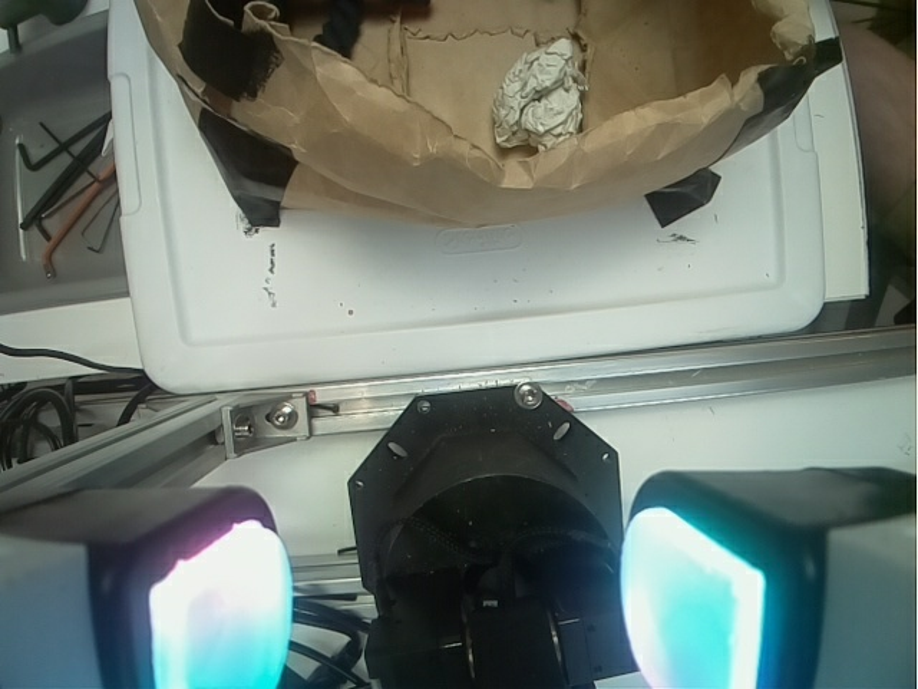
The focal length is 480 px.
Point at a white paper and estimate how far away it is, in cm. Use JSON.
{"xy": [541, 94], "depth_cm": 24.1}
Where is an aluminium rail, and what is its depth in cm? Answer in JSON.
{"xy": [574, 381], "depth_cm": 28.6}
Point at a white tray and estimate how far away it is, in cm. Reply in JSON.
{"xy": [474, 302], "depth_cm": 28.7}
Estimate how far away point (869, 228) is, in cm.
27.8
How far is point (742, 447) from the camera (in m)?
0.29
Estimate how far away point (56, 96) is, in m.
0.41
